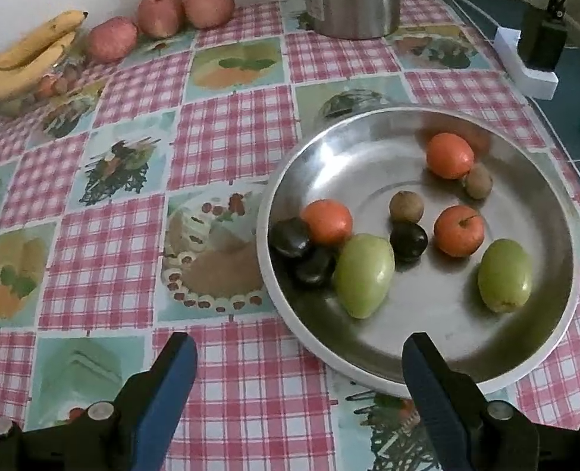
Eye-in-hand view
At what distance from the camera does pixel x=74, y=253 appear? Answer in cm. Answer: About 29.5 cm
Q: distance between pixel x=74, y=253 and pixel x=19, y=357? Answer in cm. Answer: About 11.1 cm
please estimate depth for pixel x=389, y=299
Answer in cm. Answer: About 23.8 cm
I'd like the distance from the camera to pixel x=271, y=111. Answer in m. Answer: About 0.349 m
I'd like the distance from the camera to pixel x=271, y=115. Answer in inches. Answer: About 13.6 in
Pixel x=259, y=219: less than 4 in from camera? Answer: No
